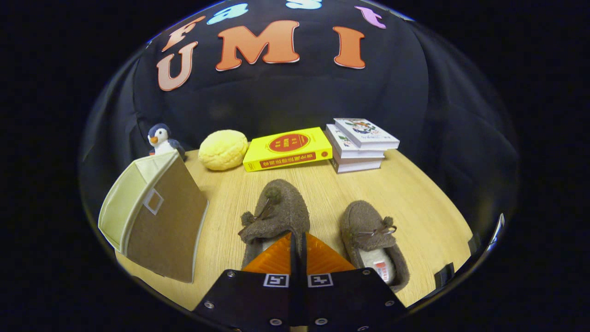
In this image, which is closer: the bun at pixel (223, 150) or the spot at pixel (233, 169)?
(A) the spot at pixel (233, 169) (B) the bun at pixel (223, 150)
(B)
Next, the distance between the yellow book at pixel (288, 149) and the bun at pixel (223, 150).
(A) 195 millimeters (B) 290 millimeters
(A)
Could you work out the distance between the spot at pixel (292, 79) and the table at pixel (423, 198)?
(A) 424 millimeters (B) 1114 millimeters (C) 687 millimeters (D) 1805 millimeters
(C)
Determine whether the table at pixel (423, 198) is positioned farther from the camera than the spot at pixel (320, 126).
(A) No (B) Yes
(A)
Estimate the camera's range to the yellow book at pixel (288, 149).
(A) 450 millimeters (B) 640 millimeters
(A)
